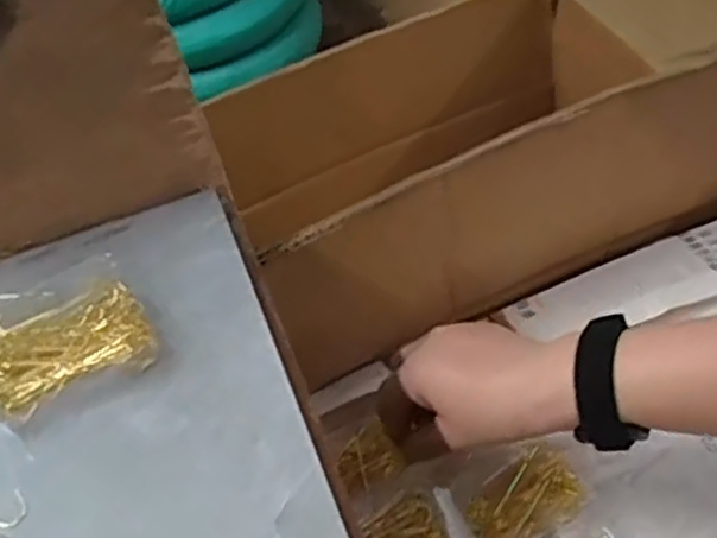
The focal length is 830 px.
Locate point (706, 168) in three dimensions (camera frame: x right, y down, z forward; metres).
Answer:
(0.280, -0.082, 0.642)

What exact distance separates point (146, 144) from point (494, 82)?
0.847 m

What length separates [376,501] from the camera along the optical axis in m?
0.542

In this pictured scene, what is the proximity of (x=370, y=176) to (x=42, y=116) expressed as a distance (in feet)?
2.939

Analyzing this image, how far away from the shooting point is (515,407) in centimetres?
43.1

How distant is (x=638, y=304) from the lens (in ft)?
1.923

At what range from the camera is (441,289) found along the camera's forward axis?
1.987 feet

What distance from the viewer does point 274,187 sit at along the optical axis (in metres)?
1.276

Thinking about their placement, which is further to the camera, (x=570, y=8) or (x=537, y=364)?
(x=570, y=8)

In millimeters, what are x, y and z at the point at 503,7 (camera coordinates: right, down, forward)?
(192, -340, 1087)

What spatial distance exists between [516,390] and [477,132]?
2.868ft

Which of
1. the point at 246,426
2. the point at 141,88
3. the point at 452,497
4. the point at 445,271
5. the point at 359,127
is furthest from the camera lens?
the point at 359,127

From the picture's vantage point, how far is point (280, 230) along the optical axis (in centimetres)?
131.2

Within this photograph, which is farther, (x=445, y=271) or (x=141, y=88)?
(x=445, y=271)

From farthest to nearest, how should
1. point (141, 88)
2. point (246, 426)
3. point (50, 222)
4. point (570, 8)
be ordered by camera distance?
point (570, 8) > point (50, 222) > point (141, 88) > point (246, 426)

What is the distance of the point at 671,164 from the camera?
626 mm

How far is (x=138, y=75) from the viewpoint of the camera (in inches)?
15.63

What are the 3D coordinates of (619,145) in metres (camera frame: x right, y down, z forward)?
(0.189, -0.090, 0.587)

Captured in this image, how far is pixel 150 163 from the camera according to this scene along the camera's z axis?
17.28 inches

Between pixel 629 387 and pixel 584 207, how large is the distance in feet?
0.832

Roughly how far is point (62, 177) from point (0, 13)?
94 mm

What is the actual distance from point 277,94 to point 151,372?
85.4cm

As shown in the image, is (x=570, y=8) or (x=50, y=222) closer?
(x=50, y=222)
